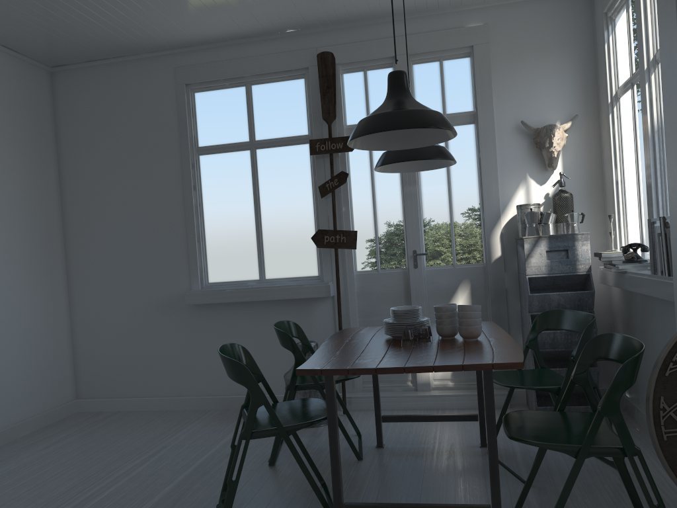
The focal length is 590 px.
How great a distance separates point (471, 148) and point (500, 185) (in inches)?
17.5

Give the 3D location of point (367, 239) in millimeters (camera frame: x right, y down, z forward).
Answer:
(285, -248, 5686)

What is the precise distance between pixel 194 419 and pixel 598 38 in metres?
5.04

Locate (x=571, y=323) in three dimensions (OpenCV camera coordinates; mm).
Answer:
(1588, 398, 3994)

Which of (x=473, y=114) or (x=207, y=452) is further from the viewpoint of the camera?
(x=473, y=114)

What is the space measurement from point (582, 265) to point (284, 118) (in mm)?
3090

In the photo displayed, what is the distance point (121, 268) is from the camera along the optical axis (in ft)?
20.2

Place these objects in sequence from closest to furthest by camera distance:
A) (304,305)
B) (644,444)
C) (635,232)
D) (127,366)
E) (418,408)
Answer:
(644,444) < (635,232) < (418,408) < (304,305) < (127,366)

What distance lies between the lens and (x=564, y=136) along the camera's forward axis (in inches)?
202

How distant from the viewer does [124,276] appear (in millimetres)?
6138

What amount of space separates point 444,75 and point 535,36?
2.82ft

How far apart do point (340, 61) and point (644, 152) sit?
287 centimetres

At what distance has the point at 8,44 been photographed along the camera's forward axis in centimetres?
552

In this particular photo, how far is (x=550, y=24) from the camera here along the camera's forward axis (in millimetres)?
5246

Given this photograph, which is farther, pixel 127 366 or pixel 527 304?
pixel 127 366

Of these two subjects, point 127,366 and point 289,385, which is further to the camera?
point 127,366

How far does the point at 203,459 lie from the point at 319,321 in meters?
1.79

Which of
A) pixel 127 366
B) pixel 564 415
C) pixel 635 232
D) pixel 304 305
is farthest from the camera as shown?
pixel 127 366

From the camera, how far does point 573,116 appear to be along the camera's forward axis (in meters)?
5.23

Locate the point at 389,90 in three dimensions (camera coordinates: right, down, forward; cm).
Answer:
(30, -102, 345)

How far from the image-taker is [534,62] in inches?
208

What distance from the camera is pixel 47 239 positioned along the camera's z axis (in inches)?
237

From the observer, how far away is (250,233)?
5.92m
